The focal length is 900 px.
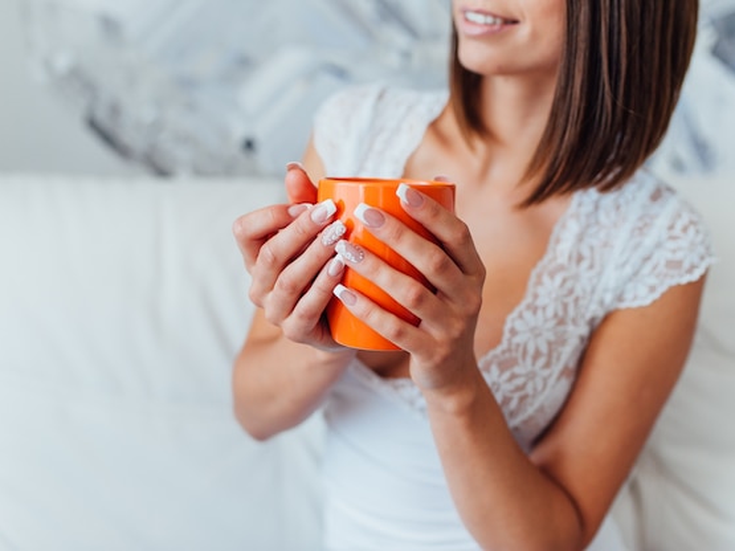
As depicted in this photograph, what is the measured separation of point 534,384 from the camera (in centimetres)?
111

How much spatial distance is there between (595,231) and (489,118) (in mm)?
205

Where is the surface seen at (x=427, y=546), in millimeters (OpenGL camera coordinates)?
(74, -337, -1120)

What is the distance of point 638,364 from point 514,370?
151 mm

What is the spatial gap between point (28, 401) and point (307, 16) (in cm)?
91

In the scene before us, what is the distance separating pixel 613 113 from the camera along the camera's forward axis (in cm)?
108

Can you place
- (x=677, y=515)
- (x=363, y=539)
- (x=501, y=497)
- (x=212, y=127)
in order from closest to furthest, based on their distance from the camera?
(x=501, y=497) < (x=363, y=539) < (x=677, y=515) < (x=212, y=127)

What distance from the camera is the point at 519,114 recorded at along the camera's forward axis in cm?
116

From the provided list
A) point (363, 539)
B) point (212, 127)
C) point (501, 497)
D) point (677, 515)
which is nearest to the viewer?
point (501, 497)

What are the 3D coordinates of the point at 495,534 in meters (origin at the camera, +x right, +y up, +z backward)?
(0.14, -0.28, -0.99)

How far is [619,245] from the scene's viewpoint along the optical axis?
113 cm

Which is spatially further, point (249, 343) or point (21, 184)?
point (21, 184)

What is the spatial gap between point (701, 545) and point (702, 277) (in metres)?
0.45

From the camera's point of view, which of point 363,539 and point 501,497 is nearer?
point 501,497

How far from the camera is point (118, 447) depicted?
1.38 metres

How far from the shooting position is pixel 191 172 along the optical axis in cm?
190

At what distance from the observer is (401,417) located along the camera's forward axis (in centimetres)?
111

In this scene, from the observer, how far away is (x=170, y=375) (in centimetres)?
146

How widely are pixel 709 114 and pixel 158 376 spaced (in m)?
1.14

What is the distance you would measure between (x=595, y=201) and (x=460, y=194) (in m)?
0.17

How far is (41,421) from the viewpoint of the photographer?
1368 mm

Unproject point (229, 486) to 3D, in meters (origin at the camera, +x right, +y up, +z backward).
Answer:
(-0.21, -0.33, -1.40)

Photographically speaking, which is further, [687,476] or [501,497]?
[687,476]
